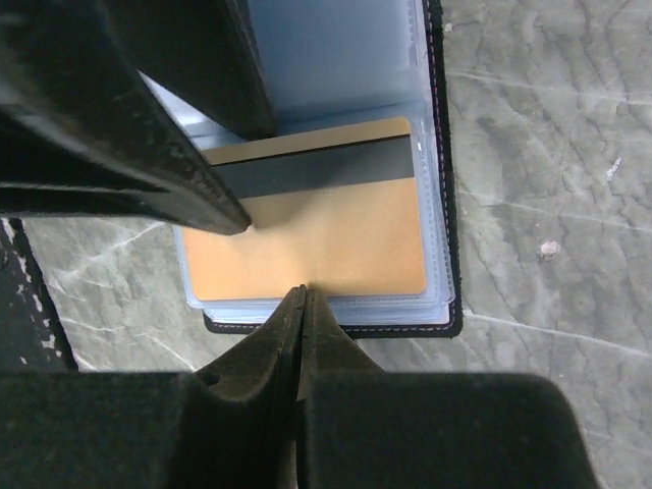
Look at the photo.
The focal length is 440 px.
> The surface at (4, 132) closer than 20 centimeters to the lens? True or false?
true
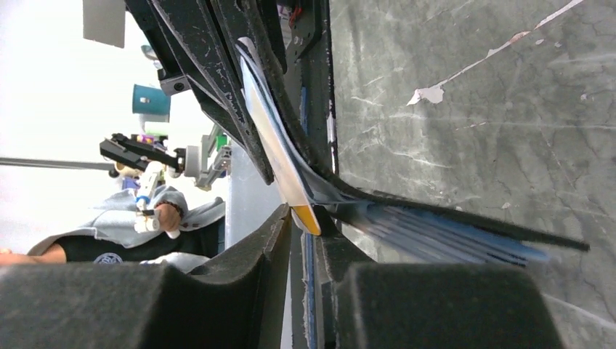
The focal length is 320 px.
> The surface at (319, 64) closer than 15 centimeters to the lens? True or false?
false
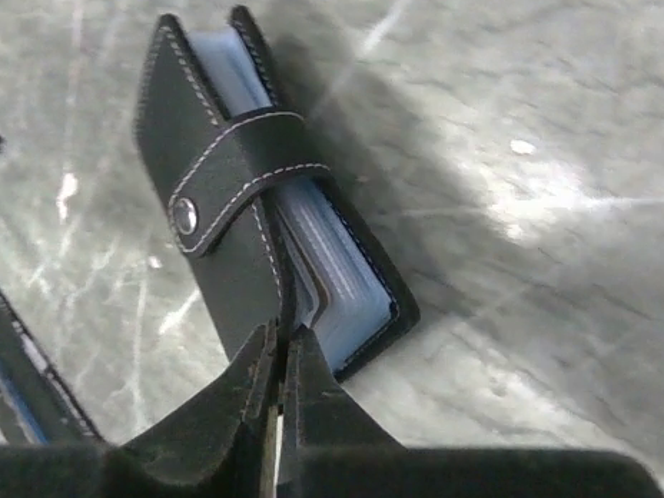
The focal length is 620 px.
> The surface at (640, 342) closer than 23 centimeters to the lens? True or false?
true
